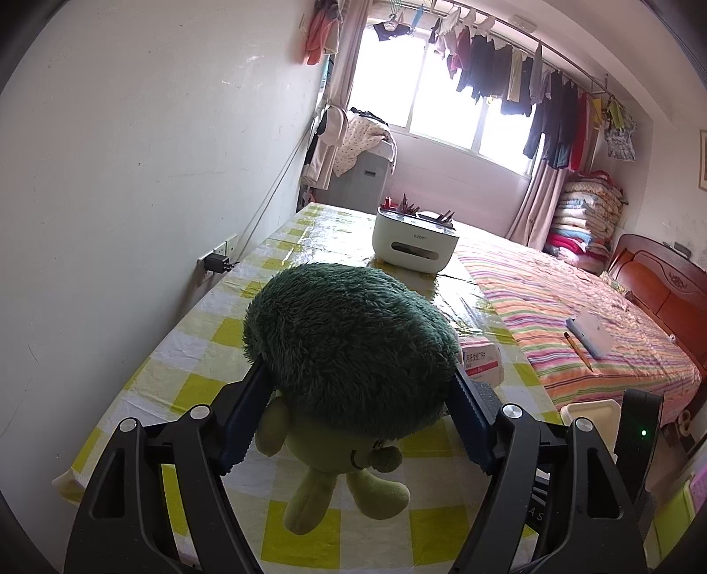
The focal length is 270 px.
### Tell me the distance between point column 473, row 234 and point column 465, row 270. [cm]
65.1 centimeters.

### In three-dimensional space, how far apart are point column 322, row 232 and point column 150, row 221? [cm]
47.0 centimeters.

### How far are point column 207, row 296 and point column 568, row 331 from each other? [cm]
79.0 centimeters.

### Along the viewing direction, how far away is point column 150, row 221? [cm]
43.7 centimeters.

